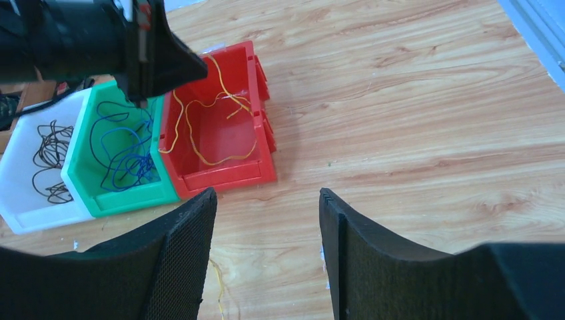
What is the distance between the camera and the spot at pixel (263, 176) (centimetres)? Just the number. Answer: 32.3
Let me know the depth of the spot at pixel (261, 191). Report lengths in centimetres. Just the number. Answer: 35.3
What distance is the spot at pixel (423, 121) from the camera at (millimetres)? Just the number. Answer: 343
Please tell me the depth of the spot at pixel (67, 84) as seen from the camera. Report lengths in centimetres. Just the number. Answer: 54.5
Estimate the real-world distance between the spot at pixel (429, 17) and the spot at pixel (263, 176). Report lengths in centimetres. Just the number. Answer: 34.3
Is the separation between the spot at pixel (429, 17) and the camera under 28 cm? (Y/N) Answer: N.
